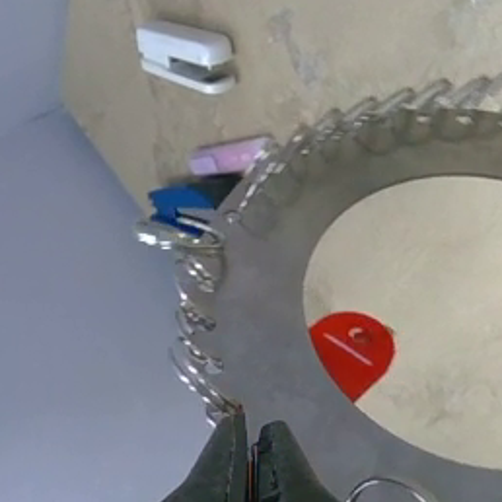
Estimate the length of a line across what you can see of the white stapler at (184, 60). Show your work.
Physical span ≈ 4.6 cm
Opposite edges: (179, 84), (193, 25)
Span in the image = √((193 − 179)² + (84 − 25)²) = 61 px
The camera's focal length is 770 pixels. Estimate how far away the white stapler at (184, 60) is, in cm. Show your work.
Distance = focal length × physical span ÷ span in the image = 770 × 4.6 ÷ 61 = 58.1 cm
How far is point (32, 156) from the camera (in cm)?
88.5
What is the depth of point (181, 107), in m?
0.693
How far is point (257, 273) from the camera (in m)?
0.176
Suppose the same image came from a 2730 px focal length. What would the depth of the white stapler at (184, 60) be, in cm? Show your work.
Distance = focal length × physical span ÷ span in the image = 2730 × 4.6 ÷ 61 = 205.9 cm
